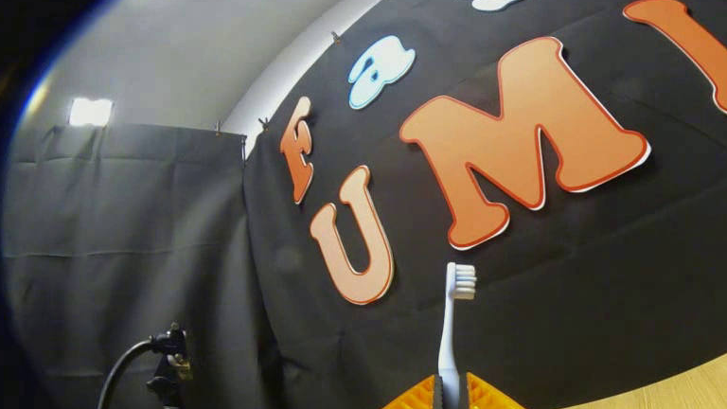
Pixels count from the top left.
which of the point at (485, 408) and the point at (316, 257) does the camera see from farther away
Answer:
the point at (316, 257)
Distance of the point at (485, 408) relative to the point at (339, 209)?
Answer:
approximately 69.7 centimeters
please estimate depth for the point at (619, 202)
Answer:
approximately 30.6 centimeters
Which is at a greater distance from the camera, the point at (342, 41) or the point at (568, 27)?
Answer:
the point at (342, 41)
